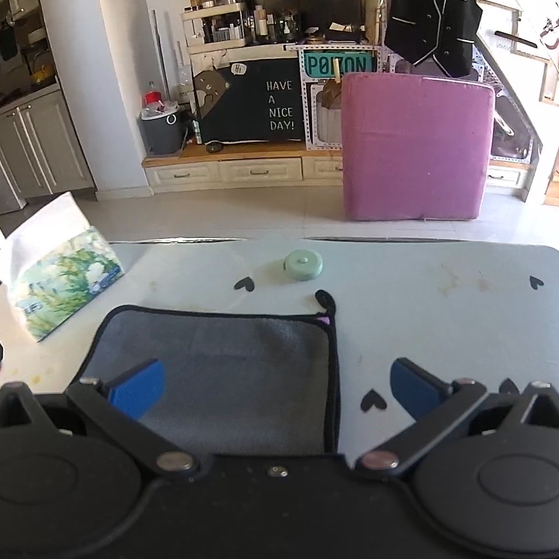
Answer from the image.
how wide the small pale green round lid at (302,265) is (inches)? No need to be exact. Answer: roughly 2in
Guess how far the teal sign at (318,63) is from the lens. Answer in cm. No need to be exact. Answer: roughly 149cm
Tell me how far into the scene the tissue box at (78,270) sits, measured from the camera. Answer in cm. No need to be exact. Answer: roughly 43cm
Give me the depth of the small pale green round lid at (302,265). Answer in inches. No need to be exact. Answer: roughly 18in
